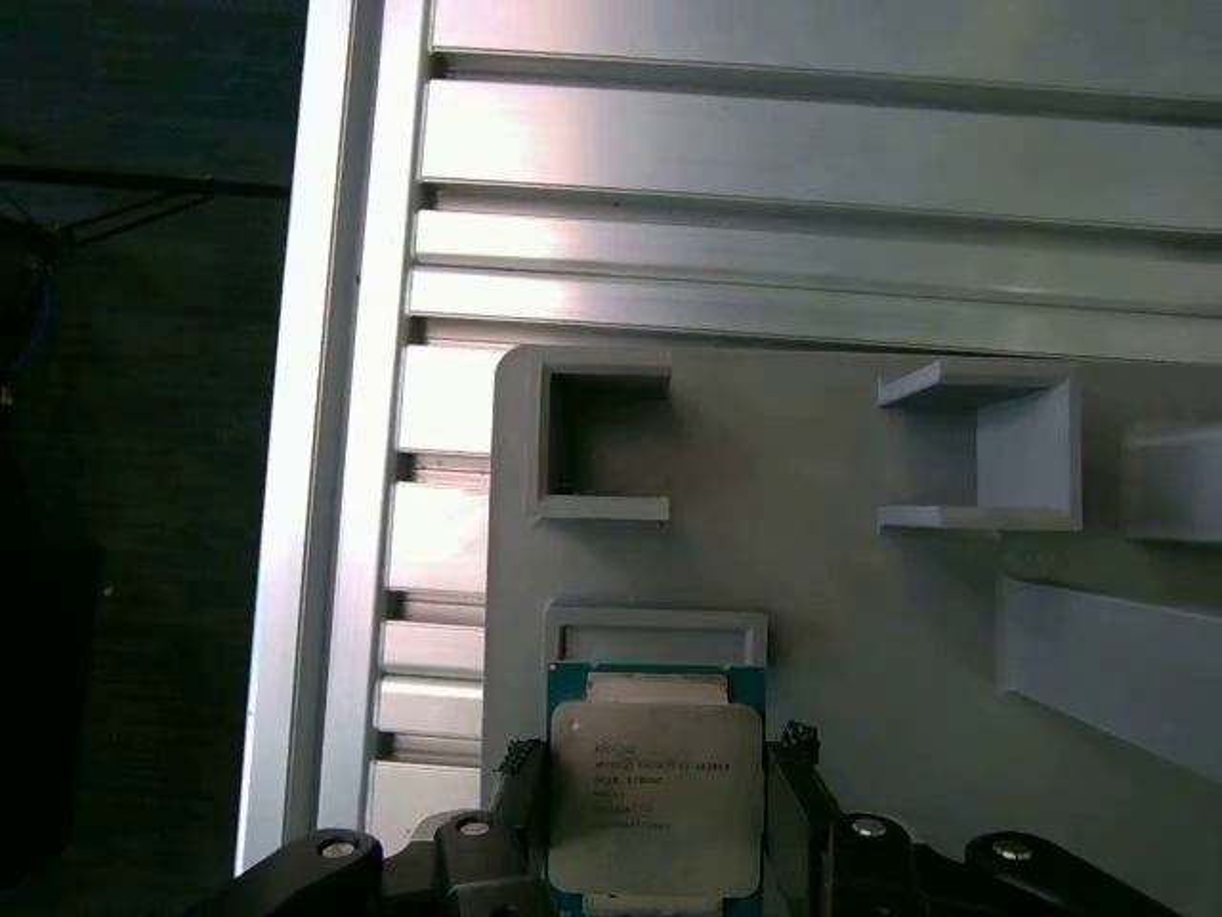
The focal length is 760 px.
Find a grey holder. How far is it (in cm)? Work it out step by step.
Location: (1024, 411)
Opposite edges: (980, 362), (980, 528)
Span in the image = 528 − 362 = 166 px
True span ≈ 3.8 cm
Depth = focal length × true span ÷ span in the image = 760 × 3.8 ÷ 166 = 17.4 cm
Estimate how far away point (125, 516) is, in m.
1.066
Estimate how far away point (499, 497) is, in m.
0.213
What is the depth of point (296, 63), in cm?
109.0
